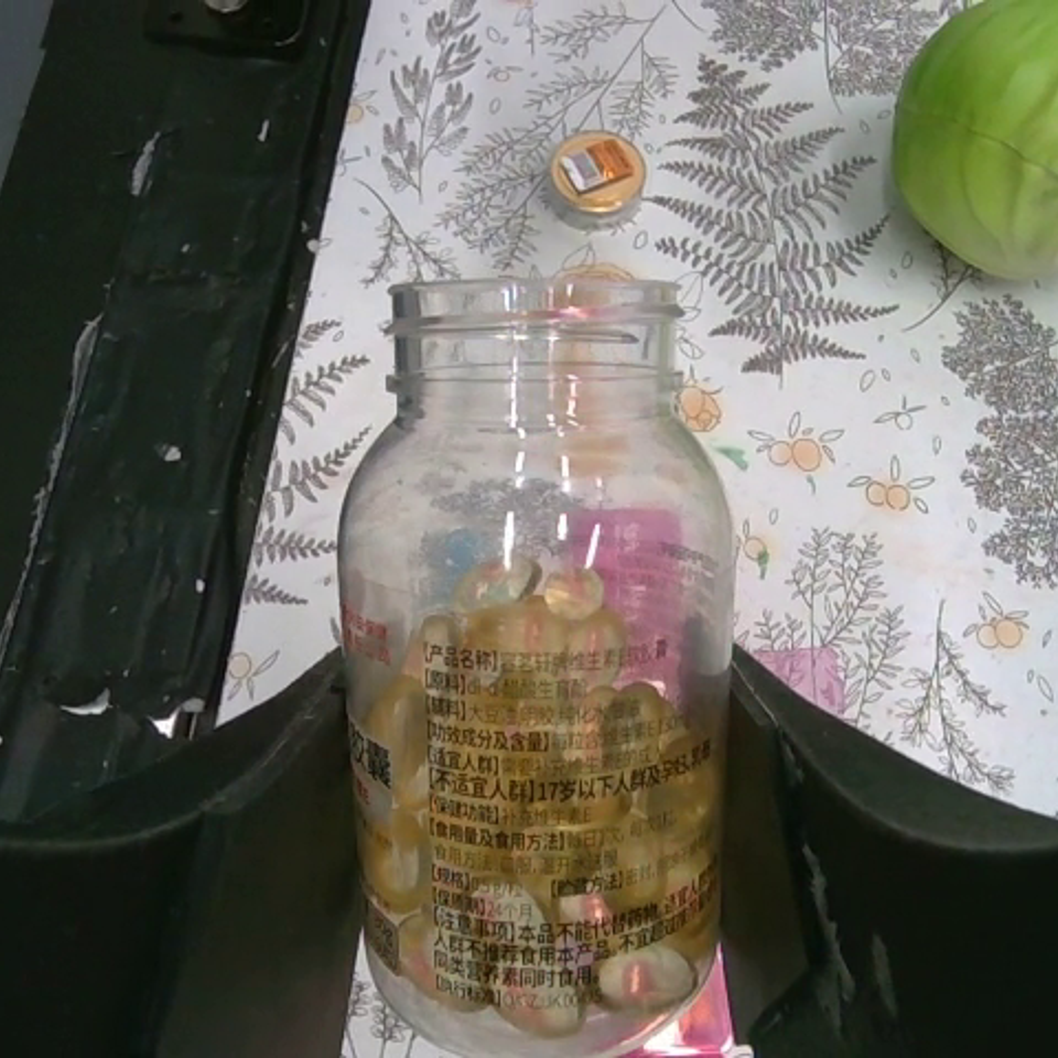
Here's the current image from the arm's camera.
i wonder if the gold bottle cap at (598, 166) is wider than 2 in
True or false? False
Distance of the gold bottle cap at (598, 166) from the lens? About 0.342 m
